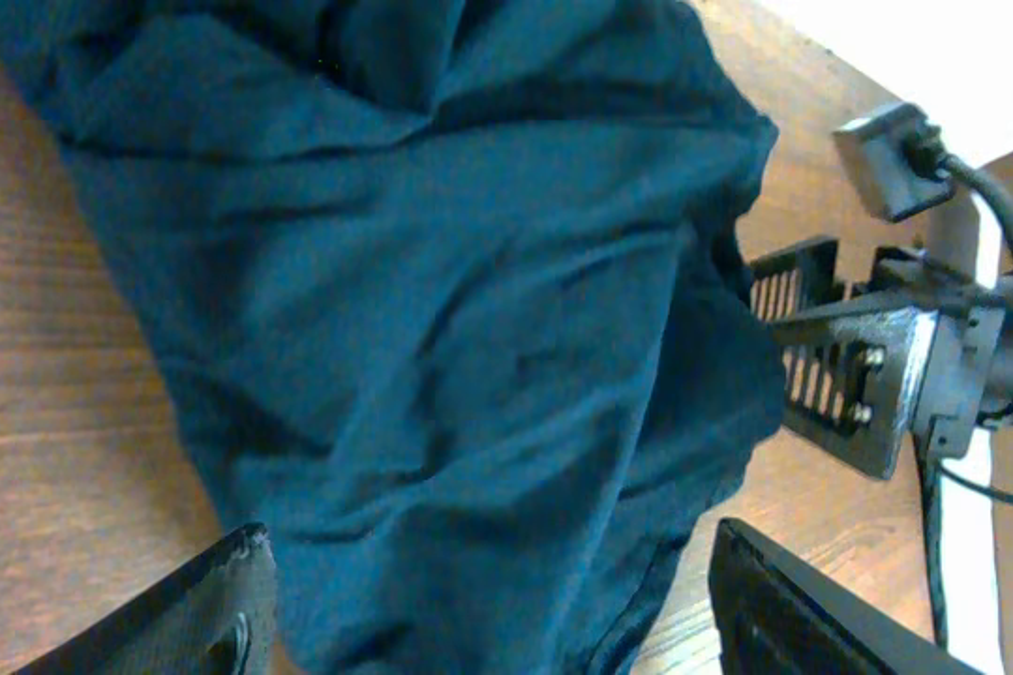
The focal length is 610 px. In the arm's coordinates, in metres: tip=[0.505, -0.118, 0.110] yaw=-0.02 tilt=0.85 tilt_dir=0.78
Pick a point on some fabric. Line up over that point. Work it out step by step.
Fabric: pixel (417, 190)
Spot straight below the gripper: (277, 487)
Offset right in the image ≈ 0.035 m
Offset up in the image ≈ 0.091 m
Image right, in the arm's axes = (cos(yaw), sin(yaw)) = (cos(-0.02), sin(-0.02)) = (1.000, -0.020)
Image up, in the arm's axes = (-sin(yaw), cos(yaw)) = (0.020, 1.000)
Move = offset right · image right + offset up · image up = 0.035 · (1.000, -0.020) + 0.091 · (0.020, 1.000) = (0.037, 0.090) m
New position = tip + move = (0.505, -0.118) + (0.037, 0.090) = (0.542, -0.028) m
Length of the move = √(0.037² + 0.090²) = 0.097 m
Already lined up (within 0.02 m)? 0.097 ≥ 0.02, so no
